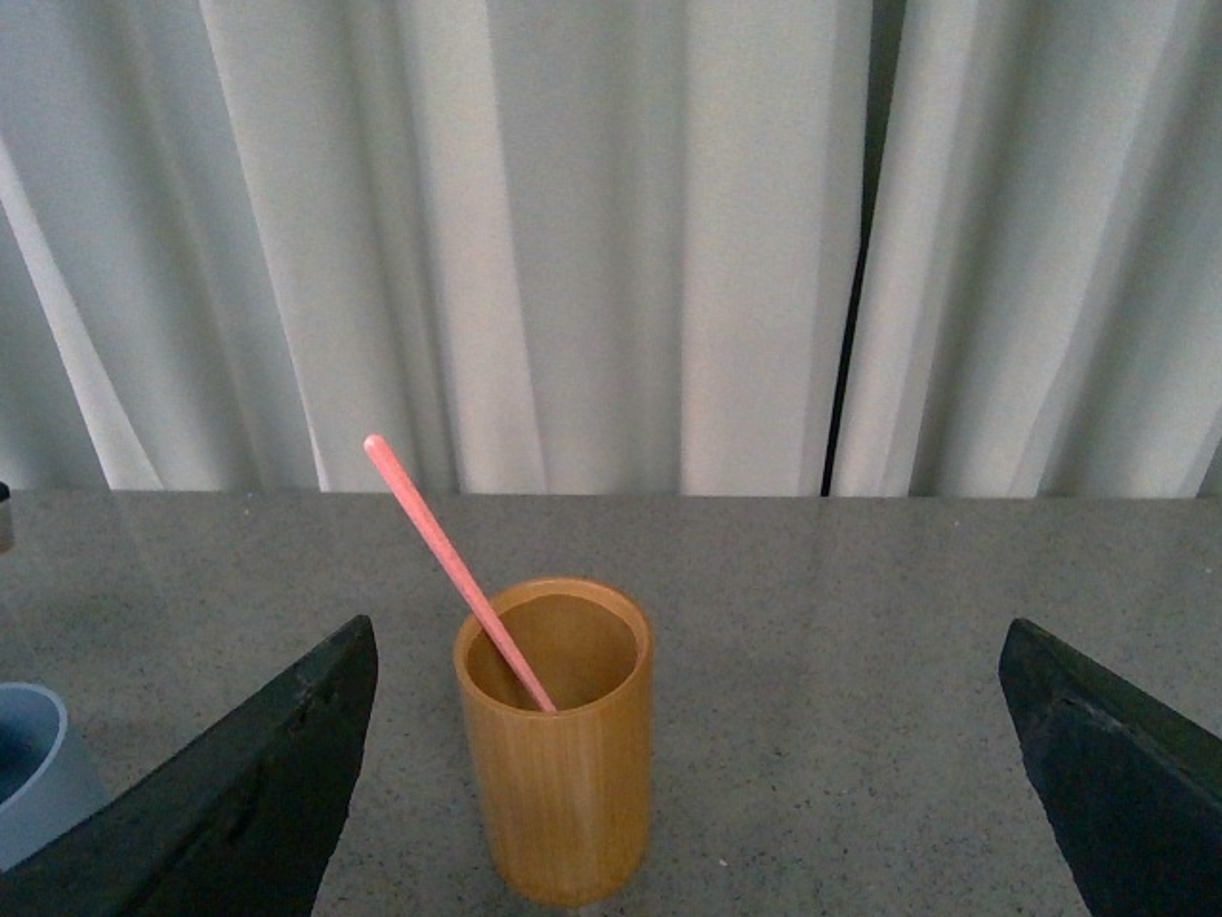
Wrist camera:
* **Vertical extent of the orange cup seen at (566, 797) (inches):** 5.0
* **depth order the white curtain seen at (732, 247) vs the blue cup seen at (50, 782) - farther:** white curtain
